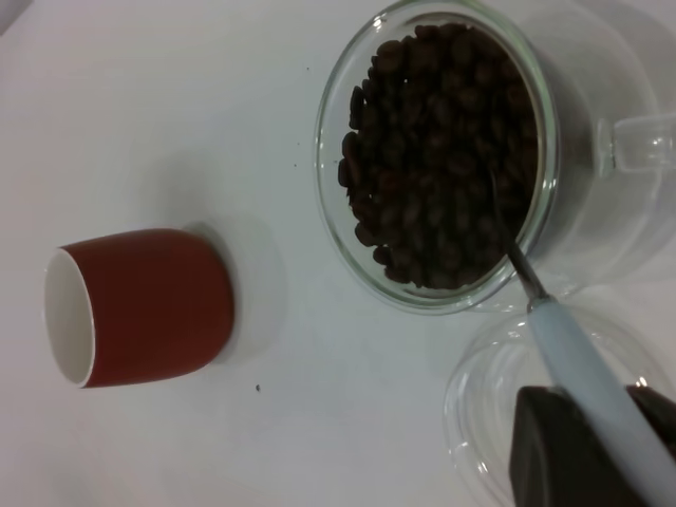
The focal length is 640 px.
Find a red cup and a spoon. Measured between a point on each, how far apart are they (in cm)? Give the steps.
Red cup: at (139, 306), depth ≈ 35.0 cm
Spoon: at (576, 364), depth ≈ 11.6 cm
Gap across the image ≈ 14.8 cm
Depth gap = 35.0 - 11.6 = 23.4 cm
Total distance = √(gap across the image² + depth gap²) = √(14.8² + 23.4²) = 27.7 cm
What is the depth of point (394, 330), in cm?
30.2
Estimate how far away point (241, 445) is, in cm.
40.9
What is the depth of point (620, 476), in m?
0.093
